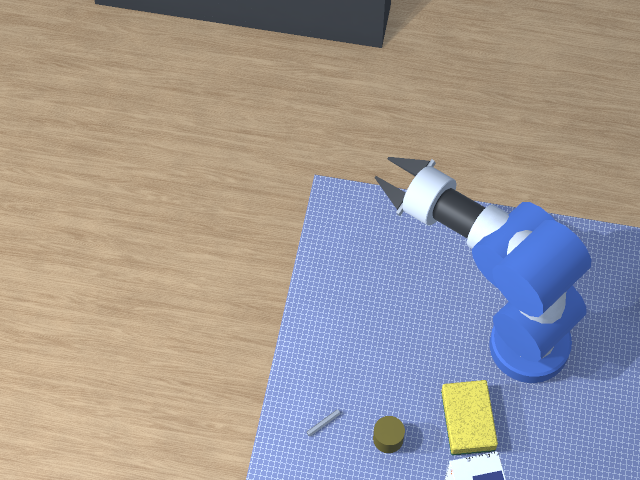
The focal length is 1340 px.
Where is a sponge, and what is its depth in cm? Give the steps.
Location: (469, 417)
Opposite edges: (446, 421), (492, 414)
Size in pixels = √((492 − 446)² + (421 − 414)²) = 47 px
True size ≈ 7.2 cm
Depth = focal length × true size ÷ size in pixels = 1340 × 7.2 ÷ 47 = 205.3 cm
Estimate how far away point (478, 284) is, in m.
2.211
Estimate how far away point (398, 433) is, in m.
2.050
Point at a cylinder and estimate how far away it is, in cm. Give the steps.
Location: (388, 434)
Opposite edges: (389, 416), (389, 452)
Size in pixels = 452 − 416 = 36 px
True size ≈ 5.5 cm
Depth = focal length × true size ÷ size in pixels = 1340 × 5.5 ÷ 36 = 204.7 cm
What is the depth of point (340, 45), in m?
3.357
